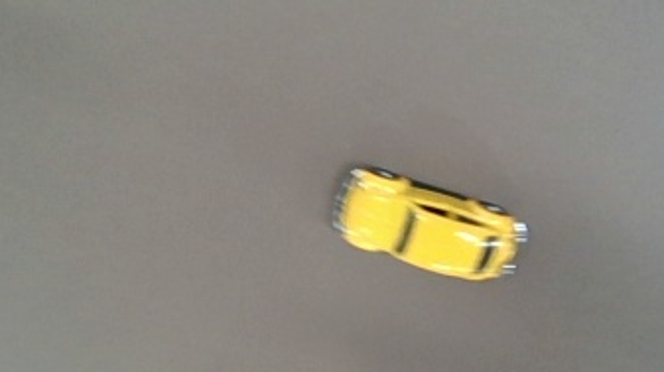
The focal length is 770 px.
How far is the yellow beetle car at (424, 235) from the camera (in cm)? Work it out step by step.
True size ~ 4.7 cm
Edges: (416, 264), (440, 189)
Size in the image = sqrt((440 - 416)**2 + (264 - 189)**2) = 79 px
Depth = focal length * true size / size in the image = 770 * 4.7 / 79 = 45.8 cm
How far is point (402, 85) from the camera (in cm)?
43.9
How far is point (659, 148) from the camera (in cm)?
44.8
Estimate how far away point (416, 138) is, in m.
0.451
